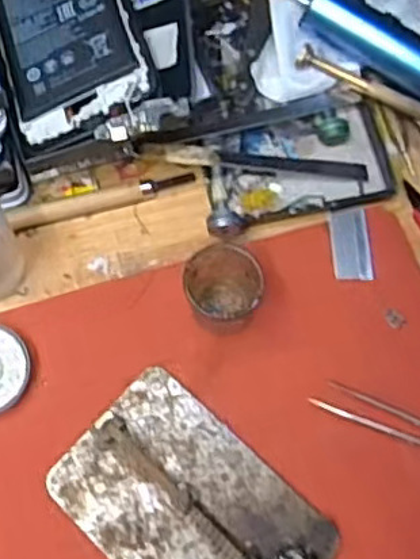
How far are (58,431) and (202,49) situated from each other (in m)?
0.23

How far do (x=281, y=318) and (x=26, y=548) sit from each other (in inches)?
6.44

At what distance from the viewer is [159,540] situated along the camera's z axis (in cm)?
37.0

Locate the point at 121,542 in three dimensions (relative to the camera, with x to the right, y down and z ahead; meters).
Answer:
(-0.042, 0.119, 0.369)

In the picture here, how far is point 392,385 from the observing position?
15.68 inches

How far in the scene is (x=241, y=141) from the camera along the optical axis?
0.44m

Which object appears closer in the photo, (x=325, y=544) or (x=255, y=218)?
(x=325, y=544)

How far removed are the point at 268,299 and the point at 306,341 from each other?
0.091 feet

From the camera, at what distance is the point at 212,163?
1.365ft

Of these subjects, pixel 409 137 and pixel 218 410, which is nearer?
pixel 218 410

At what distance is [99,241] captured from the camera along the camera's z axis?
1.398 feet

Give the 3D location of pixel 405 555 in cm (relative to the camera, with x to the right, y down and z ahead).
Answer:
(8.5, 12.1, 37.7)

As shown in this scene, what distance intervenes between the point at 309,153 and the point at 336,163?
15 mm

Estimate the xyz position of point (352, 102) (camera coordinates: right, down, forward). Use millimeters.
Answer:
(80, -101, 448)

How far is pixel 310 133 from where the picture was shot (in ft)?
1.45

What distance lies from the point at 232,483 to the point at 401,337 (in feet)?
0.36

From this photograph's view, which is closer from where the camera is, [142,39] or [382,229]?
[142,39]

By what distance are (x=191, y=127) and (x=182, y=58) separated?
0.199 ft

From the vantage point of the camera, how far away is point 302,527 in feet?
1.22

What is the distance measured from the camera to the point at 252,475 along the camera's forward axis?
0.38 metres

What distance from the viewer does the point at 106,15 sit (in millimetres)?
376
